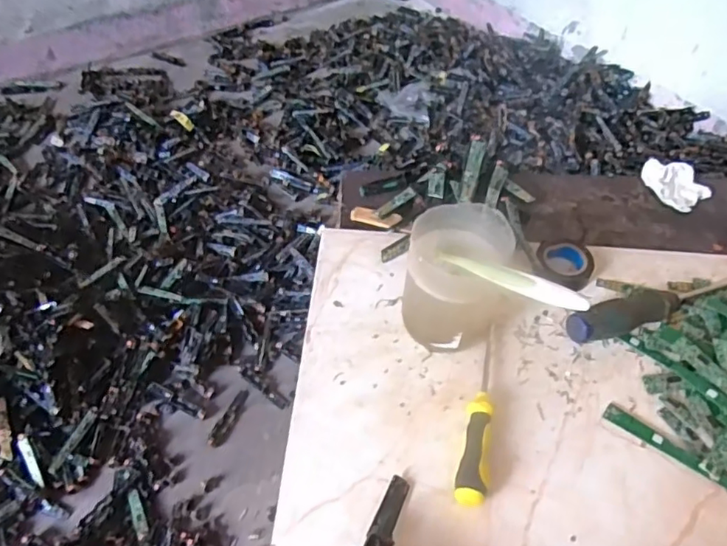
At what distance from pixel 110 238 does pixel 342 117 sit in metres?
0.59

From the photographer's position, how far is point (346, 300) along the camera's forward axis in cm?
49.9

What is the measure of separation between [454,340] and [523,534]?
14.1cm

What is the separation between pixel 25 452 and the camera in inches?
31.81

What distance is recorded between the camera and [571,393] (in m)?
0.45

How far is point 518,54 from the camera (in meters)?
1.47

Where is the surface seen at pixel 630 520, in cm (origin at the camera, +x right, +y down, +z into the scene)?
(18.3, 16.9, 39.2)

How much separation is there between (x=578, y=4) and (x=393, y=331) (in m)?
1.22

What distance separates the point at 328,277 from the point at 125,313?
0.55m

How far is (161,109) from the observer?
1313 mm

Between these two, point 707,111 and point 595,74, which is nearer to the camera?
point 707,111

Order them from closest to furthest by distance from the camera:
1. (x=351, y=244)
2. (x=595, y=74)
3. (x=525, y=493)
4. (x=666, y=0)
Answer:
(x=525, y=493), (x=351, y=244), (x=666, y=0), (x=595, y=74)

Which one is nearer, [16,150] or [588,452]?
[588,452]

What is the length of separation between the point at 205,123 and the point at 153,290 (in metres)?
0.50

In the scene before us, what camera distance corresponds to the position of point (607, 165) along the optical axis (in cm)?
124.7

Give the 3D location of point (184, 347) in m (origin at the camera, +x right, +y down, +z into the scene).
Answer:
(-0.292, 0.122, 0.935)

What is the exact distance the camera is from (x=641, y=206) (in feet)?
1.97

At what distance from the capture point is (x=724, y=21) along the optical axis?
114.1cm

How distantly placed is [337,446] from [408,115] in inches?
43.46

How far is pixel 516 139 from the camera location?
1277 millimetres

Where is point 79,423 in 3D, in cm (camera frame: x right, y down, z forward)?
(-42.1, 22.3, 84.8)

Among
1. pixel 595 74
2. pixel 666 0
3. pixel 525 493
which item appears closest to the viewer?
pixel 525 493

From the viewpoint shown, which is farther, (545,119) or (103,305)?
(545,119)
